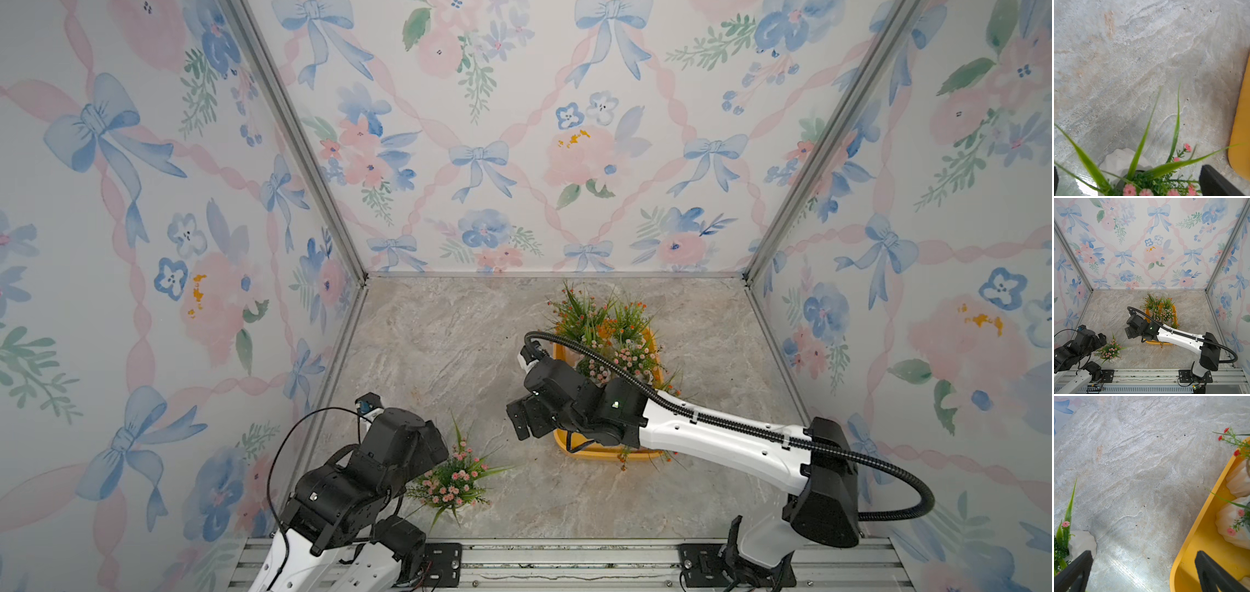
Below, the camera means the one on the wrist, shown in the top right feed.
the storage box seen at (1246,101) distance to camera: 36.0 cm
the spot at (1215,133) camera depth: 36.2 cm
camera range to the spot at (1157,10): 32.8 cm
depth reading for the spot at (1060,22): 23.8 cm
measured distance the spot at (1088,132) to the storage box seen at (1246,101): 33.5 cm
